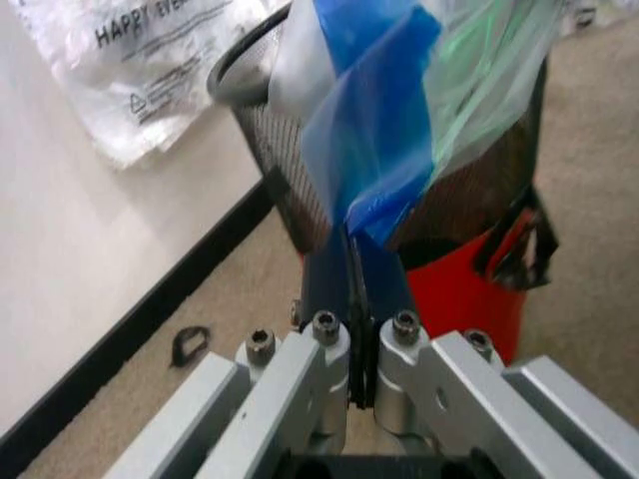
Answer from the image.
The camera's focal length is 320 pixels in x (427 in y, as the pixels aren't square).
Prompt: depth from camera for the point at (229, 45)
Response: 48.2 centimeters from the camera.

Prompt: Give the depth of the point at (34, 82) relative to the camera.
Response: It's roughly 38.5 centimeters from the lens.

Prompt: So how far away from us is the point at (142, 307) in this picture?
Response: Around 50.9 centimeters.

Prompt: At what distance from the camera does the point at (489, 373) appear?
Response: Its depth is about 6.8 centimeters.

